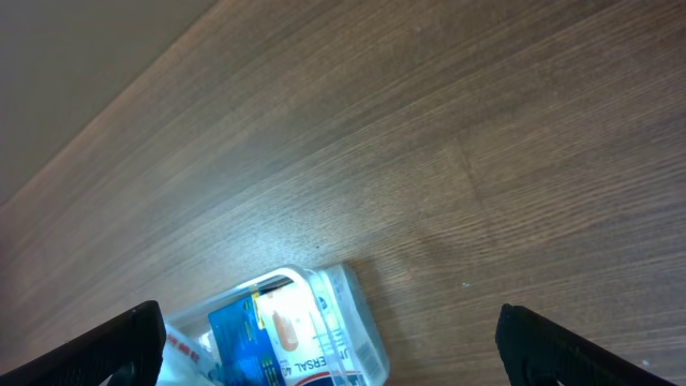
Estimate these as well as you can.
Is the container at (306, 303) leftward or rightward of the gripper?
left
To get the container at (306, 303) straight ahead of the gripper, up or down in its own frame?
Down
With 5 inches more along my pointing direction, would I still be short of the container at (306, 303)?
Yes
